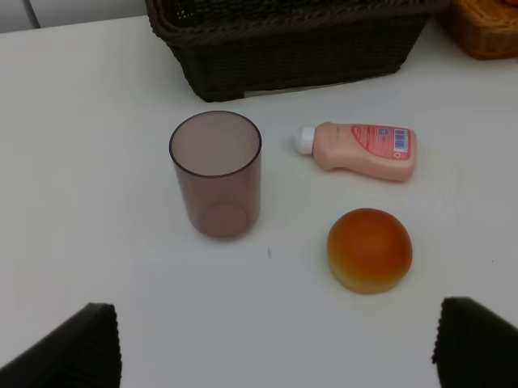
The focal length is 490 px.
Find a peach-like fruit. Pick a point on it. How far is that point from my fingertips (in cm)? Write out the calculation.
Where the fingertips would meet: at (276, 316), depth ≈ 12.4 cm
Peach-like fruit: at (370, 250), depth ≈ 37.5 cm
Forward = object depth − fingertip depth = 37.5 − 12.4 = 25.1 cm
Right of the fingertips ≈ 7.8 cm
Down from the fingertips ≈ 1.0 cm
Straight-line distance = √(forward² + right² + down²) = √(25.1² + 7.8² + 1.0²) = 26.3 cm
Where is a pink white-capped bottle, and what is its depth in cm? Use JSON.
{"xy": [360, 149], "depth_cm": 45.1}
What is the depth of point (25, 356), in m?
0.09
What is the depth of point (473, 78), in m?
0.56
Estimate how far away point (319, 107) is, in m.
0.53
